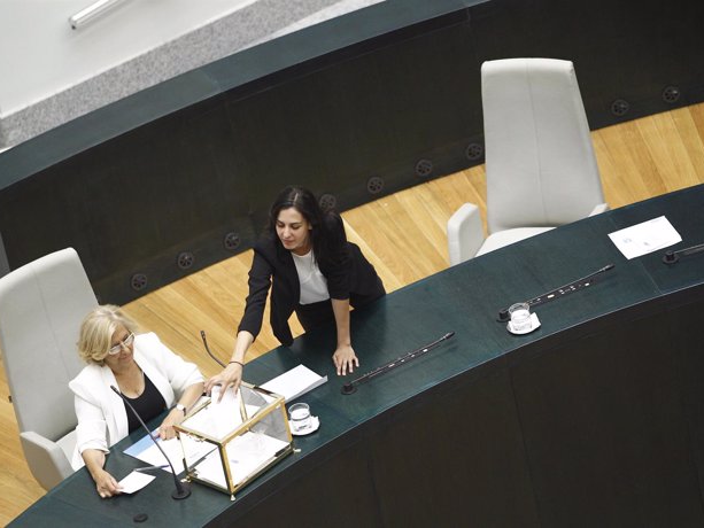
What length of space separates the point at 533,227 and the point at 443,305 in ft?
6.74

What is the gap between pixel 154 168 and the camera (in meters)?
11.5

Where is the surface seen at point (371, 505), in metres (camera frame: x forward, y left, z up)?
(8.16, -0.06, -0.73)

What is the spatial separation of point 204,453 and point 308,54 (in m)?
4.32

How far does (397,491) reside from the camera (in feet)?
27.0

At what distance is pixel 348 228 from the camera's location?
12282 millimetres

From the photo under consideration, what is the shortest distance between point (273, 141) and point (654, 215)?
3.02 m

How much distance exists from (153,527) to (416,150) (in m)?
5.29

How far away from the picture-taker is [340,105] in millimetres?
12029

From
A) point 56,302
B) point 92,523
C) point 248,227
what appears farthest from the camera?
point 248,227

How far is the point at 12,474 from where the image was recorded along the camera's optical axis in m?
10.4

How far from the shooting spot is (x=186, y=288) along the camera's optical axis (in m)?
11.9

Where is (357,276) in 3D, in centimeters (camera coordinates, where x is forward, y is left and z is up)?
(864, -2, -4)

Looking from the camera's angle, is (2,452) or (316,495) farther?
(2,452)

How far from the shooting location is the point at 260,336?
448 inches

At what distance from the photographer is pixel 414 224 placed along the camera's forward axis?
12303mm

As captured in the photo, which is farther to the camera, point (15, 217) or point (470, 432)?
point (15, 217)

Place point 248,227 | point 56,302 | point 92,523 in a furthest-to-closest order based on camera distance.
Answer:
1. point 248,227
2. point 56,302
3. point 92,523

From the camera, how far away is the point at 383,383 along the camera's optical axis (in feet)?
27.0

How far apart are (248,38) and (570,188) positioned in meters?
4.46

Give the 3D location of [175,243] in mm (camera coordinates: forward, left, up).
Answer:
(11794, 774, 88)

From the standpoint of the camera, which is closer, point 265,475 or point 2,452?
point 265,475

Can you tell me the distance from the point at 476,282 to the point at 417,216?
3.42 meters
